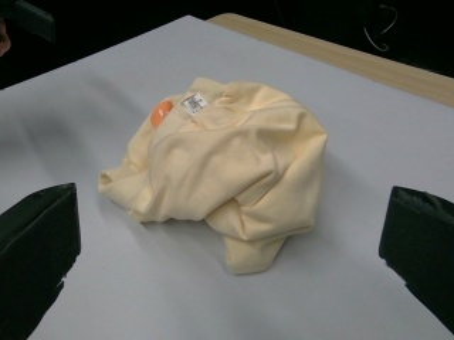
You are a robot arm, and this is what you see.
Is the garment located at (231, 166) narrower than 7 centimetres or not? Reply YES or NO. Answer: NO
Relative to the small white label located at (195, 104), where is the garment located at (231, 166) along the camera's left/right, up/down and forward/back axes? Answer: right 2.5 centimetres; down 5.1 centimetres; back 4.6 centimetres
